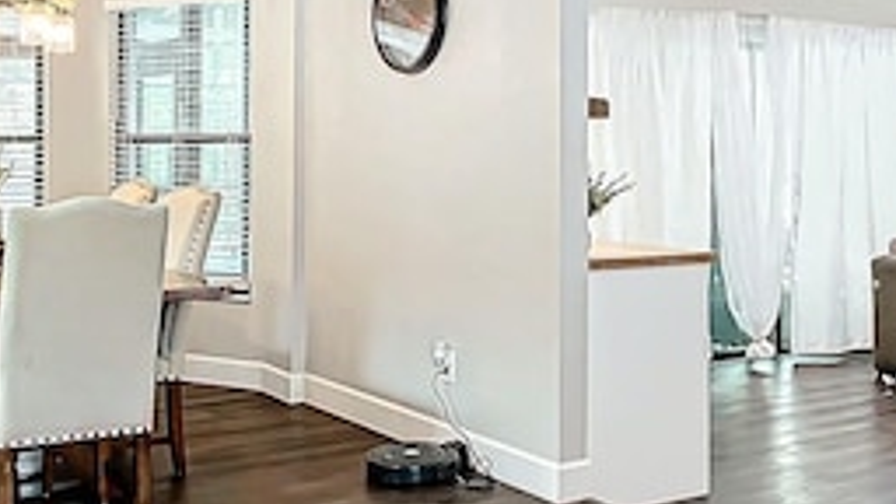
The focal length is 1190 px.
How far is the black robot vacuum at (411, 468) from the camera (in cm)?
439.3
